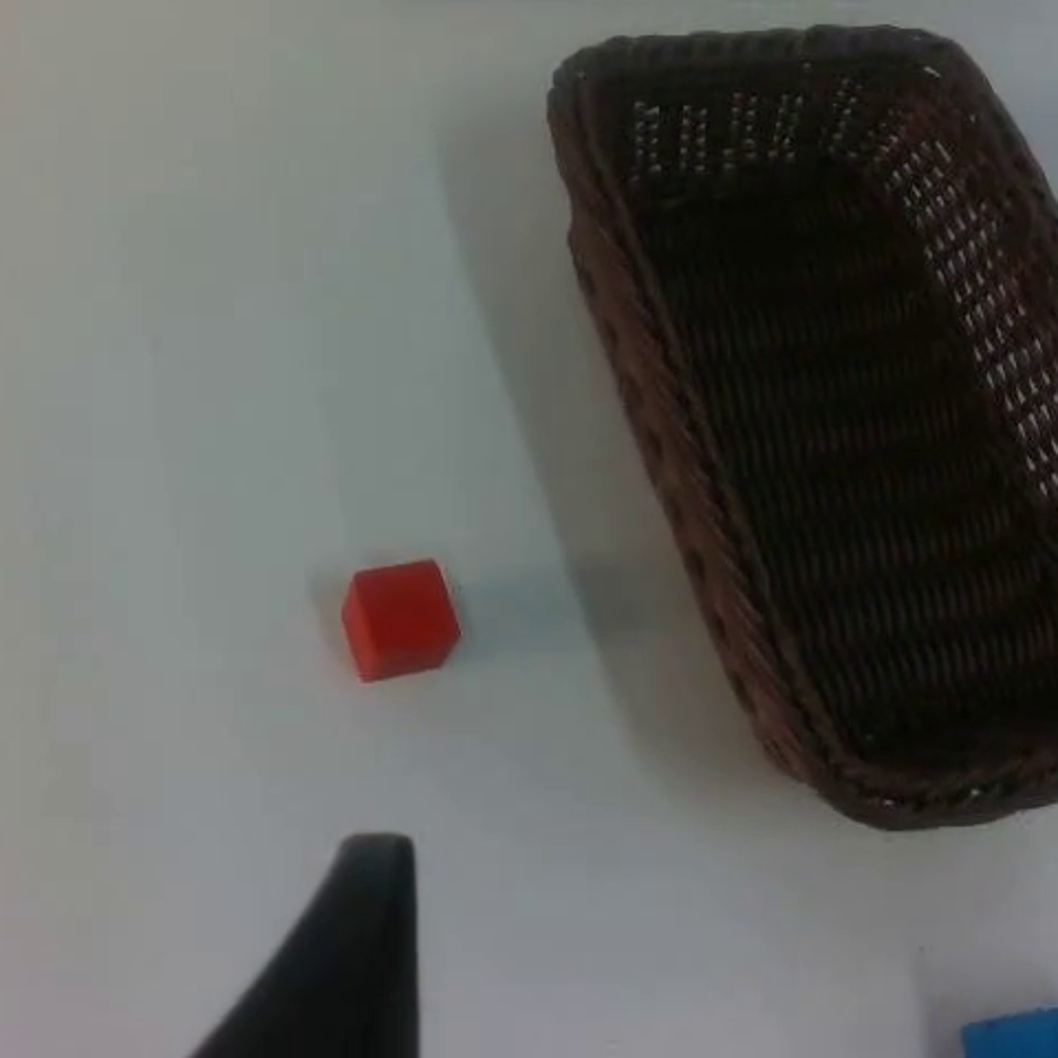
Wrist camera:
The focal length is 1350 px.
If the basket weave is tapped gently on its left side as the camera sees it, so it shifts a bit, are the red block at (397, 616) and the basket weave further apart or closer together afterwards? further apart
If the robot clears objects from right to left in the image, which does it pick first, the red block at (397, 616) or the basket weave? the basket weave
If the gripper ignored the item closer to the image's bottom edge, which of the basket weave or the red block at (397, 616) would it pick? the basket weave
